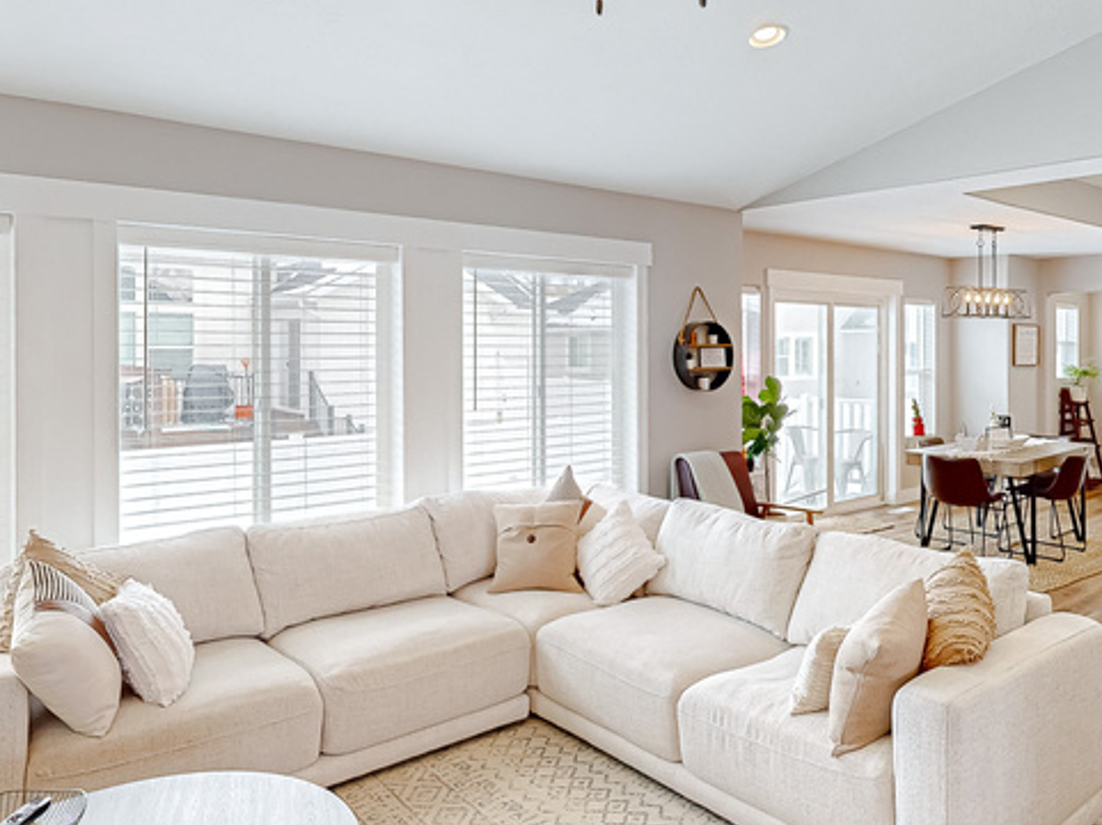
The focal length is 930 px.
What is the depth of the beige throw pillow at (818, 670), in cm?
262.1
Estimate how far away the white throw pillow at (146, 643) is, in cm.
281.4
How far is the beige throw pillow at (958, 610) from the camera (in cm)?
255.7
